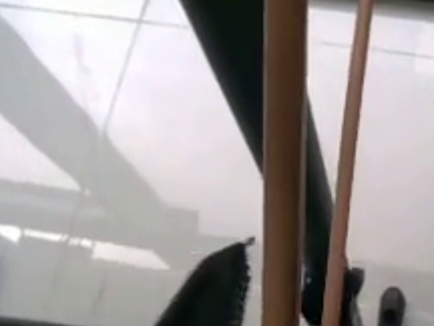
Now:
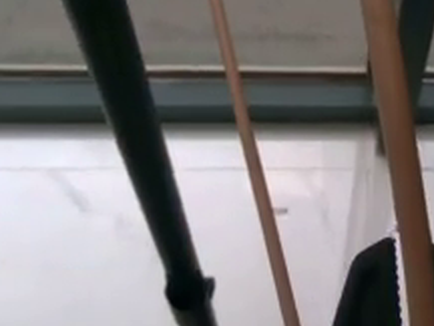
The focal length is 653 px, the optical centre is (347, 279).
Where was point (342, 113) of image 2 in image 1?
out of view
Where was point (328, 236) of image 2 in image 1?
out of view
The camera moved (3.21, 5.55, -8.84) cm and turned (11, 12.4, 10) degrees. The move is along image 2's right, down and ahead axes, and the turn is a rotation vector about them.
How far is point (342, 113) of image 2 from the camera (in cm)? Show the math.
In image 1: out of view, so can't triangulate
Depth by eye ≈ 132.7 cm
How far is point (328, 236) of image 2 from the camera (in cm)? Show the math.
In image 1: out of view, so can't triangulate
Depth by eye ≈ 124.8 cm
